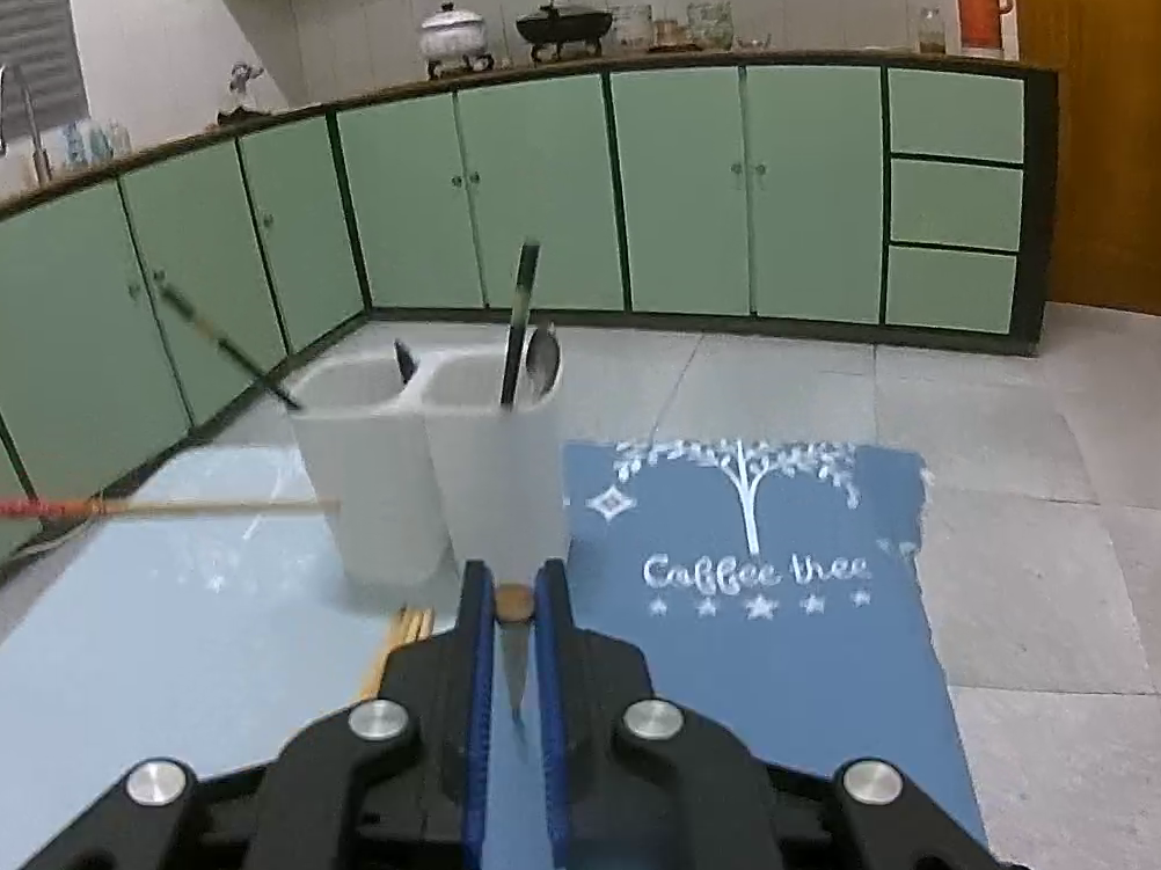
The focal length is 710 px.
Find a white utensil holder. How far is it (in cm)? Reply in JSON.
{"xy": [494, 460], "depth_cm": 36.1}
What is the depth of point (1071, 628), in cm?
82.1
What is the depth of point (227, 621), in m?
0.404
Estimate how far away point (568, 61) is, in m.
1.798
